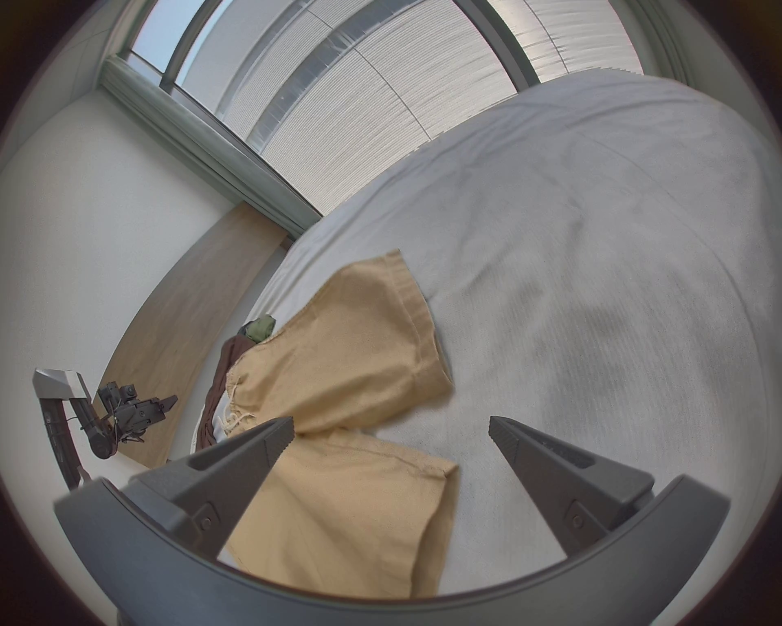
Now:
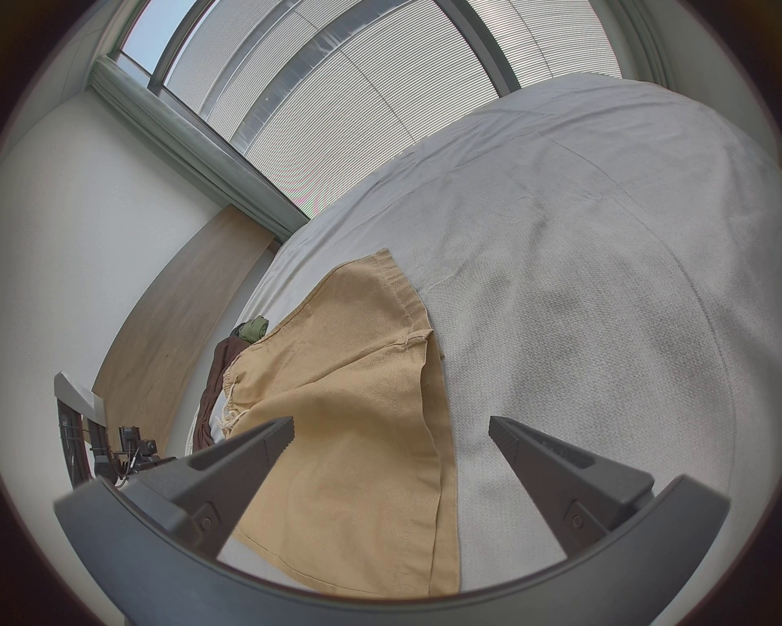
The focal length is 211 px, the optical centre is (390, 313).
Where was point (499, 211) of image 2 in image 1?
[526, 208]
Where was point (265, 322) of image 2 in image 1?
[272, 321]
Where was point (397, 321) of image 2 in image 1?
[403, 335]
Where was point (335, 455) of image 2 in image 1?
[328, 483]
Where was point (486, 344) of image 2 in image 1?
[513, 371]
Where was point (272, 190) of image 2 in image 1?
[286, 188]
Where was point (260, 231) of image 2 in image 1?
[273, 228]
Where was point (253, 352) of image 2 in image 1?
[257, 353]
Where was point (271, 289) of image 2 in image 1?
[281, 287]
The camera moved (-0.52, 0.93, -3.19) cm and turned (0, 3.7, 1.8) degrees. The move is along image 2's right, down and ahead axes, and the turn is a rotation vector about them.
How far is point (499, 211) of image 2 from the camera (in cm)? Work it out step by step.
In image 1: (526, 208)
Lens distortion: too large to triangulate
Estimated depth ~ 22.7 cm
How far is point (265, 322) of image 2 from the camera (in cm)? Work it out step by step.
In image 1: (272, 321)
Lens distortion: too large to triangulate
Estimated depth ~ 56.0 cm
